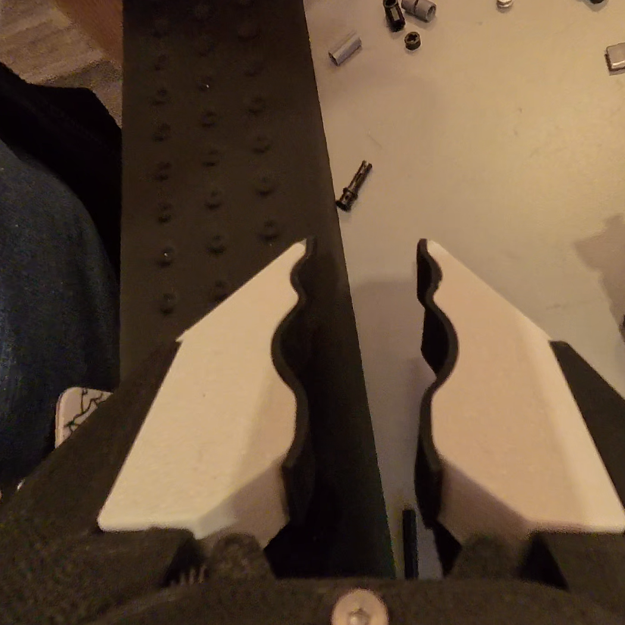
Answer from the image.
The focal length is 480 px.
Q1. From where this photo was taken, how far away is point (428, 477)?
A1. About 7.5 centimetres from the camera.

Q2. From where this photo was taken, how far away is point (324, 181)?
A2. About 20.8 centimetres from the camera.

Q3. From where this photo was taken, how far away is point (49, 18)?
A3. About 197.3 centimetres from the camera.

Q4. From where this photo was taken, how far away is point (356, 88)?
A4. About 22.5 centimetres from the camera.

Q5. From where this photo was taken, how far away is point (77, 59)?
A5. About 184.1 centimetres from the camera.

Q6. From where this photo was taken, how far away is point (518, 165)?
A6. About 18.8 centimetres from the camera.

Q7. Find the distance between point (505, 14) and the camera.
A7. It's about 20.6 centimetres away.

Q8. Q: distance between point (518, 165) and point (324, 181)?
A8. It comes to 8.2 centimetres.

